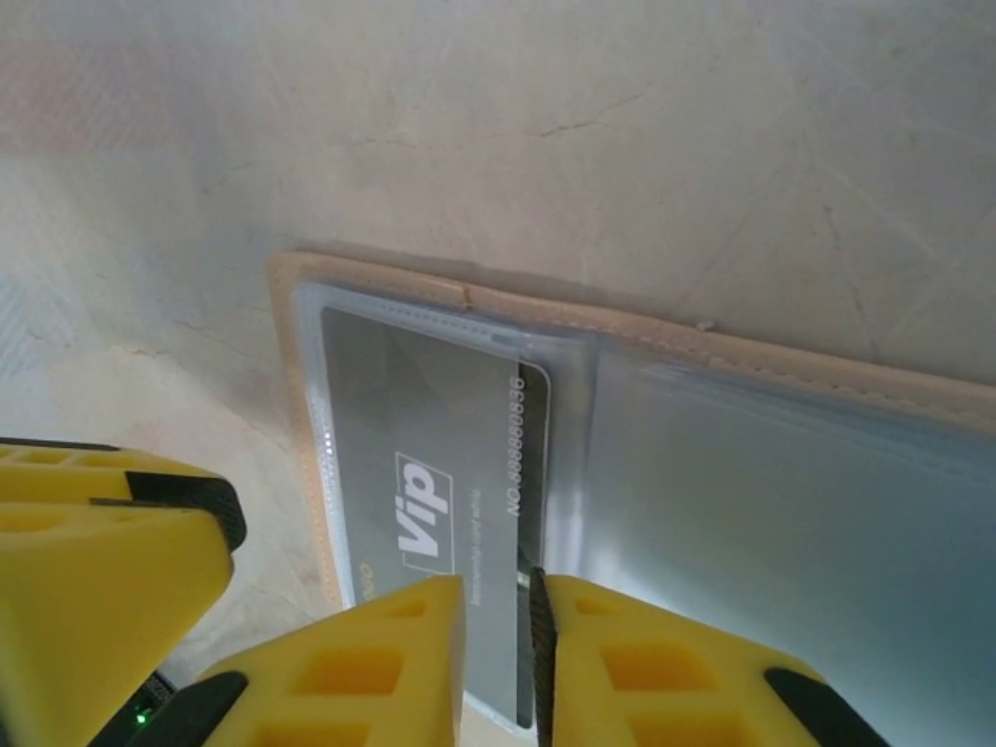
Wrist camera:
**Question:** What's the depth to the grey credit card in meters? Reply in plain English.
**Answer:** The scene depth at the grey credit card is 0.117 m.

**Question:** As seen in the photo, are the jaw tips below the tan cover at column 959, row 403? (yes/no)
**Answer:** Yes.

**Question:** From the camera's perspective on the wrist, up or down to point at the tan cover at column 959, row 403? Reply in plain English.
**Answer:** In this camera frame, the fingers aim at the tan cover once they move up.

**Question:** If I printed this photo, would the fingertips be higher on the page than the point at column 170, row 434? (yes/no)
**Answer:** No.

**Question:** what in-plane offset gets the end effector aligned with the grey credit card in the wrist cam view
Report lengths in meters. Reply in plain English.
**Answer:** To point right at the grey credit card, I need to shift 0.011 m to the left and 0.013 m up.

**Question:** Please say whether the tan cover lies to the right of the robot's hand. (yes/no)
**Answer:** yes

